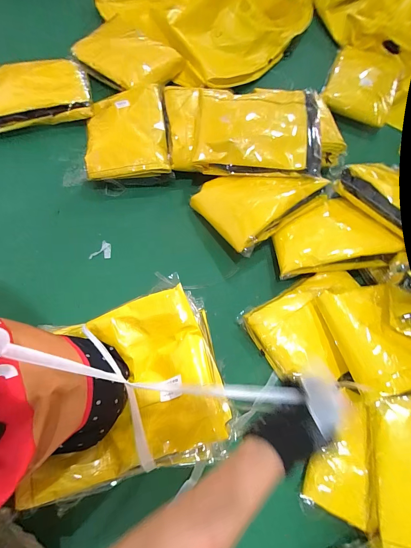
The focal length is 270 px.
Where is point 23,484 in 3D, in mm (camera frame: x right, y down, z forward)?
(-249, 288, 370)

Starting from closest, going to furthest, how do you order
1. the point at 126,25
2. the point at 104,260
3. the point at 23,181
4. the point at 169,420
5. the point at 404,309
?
the point at 169,420
the point at 404,309
the point at 104,260
the point at 23,181
the point at 126,25

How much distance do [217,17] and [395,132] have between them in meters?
0.78

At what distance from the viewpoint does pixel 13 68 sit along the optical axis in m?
0.91

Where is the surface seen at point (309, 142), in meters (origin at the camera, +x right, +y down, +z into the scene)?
(0.280, -0.352, 0.742)

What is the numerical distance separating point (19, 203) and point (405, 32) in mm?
1506

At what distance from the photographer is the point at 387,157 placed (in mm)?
1029

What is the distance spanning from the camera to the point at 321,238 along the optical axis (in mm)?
698

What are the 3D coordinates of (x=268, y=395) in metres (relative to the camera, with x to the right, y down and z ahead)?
(0.083, 0.158, 0.352)

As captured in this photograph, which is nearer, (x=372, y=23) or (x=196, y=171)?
(x=196, y=171)

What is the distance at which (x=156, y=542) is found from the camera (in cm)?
22.2

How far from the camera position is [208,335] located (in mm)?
625

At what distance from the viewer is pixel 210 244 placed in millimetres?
782

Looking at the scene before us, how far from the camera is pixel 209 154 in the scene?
747 millimetres

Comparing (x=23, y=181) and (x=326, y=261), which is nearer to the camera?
(x=326, y=261)

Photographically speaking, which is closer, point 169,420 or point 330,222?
point 169,420

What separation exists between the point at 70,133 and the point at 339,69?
0.96 meters

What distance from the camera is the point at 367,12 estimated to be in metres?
1.25

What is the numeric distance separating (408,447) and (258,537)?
0.35m

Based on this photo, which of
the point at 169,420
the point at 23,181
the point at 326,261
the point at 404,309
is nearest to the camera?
the point at 169,420

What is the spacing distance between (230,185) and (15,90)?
72.7 centimetres

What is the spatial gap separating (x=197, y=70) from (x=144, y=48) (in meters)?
0.21

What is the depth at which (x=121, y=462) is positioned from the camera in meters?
0.41
